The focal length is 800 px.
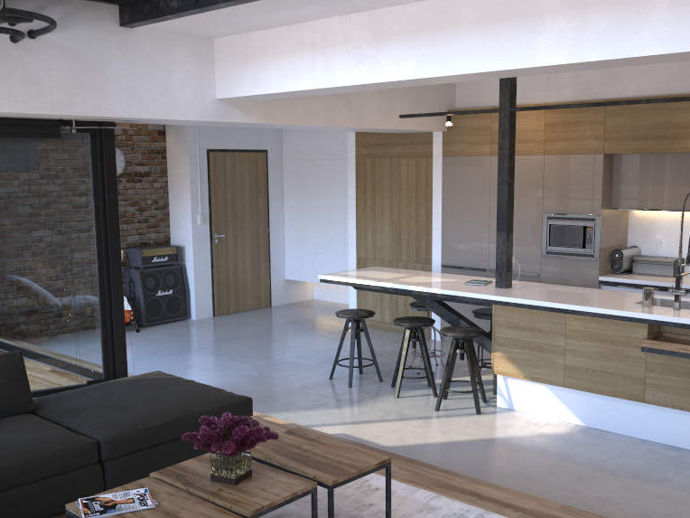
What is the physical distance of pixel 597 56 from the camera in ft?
13.5

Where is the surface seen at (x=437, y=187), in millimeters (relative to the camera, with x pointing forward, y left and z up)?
(8605, -991, 760)

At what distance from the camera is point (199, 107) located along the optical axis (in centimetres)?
613

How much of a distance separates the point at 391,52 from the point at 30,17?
6.97 feet

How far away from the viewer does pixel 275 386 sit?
6989mm

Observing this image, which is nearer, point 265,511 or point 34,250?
point 265,511

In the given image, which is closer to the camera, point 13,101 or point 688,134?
point 13,101

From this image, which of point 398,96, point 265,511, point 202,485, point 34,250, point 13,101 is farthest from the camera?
point 398,96

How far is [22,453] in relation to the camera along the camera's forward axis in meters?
3.80

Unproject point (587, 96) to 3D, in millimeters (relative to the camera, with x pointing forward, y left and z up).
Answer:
(7524, -2260, 1512)

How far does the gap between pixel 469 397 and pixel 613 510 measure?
7.46 feet

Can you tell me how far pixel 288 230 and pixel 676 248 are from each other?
17.3ft

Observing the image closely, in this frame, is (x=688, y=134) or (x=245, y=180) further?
(x=245, y=180)

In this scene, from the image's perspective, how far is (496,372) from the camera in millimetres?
6210

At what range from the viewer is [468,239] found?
8.39 m

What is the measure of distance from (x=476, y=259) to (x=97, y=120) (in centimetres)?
409

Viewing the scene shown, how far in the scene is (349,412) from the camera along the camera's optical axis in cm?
621

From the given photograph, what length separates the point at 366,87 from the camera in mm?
5421

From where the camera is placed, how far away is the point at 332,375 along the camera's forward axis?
7192 millimetres

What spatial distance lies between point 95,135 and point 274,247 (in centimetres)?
503

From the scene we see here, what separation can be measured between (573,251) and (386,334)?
2444 mm

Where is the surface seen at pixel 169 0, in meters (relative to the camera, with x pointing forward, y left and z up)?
(5.20, 1.12, 1.64)

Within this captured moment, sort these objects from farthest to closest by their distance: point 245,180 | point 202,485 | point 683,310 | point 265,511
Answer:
point 245,180
point 683,310
point 202,485
point 265,511
